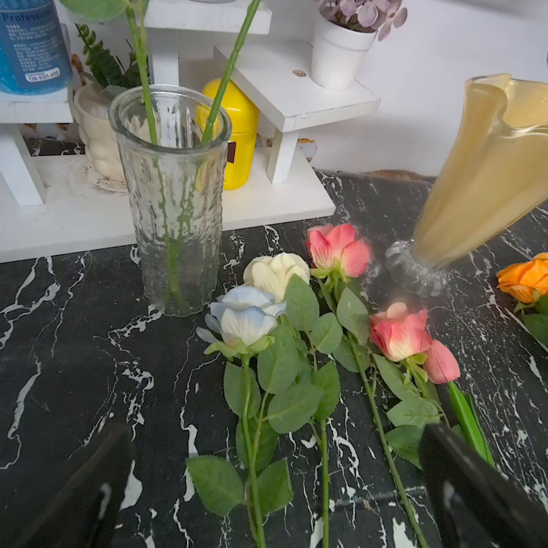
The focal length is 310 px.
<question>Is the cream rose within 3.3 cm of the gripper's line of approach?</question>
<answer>No</answer>
